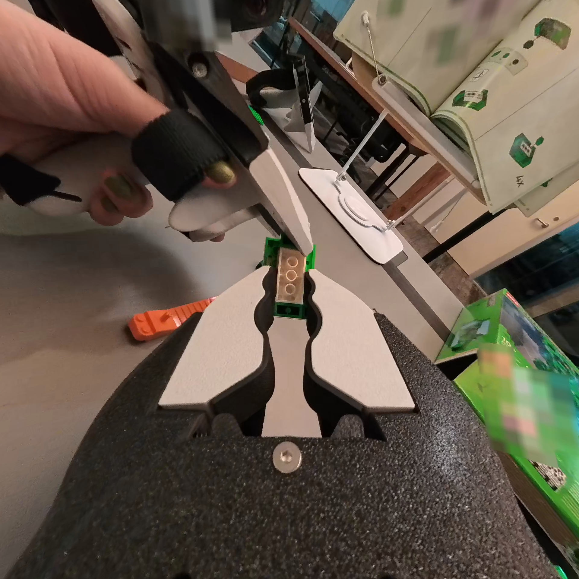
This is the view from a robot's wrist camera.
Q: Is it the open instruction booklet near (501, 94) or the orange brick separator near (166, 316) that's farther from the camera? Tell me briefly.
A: The open instruction booklet.
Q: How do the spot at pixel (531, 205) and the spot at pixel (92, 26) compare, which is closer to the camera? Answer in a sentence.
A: It's the spot at pixel (92, 26).
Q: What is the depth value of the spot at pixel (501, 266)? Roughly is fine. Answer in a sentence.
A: The depth is 3037 millimetres.
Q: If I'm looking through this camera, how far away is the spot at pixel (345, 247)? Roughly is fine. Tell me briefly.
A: Maybe 371 millimetres.
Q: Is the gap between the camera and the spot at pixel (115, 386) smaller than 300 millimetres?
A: Yes.
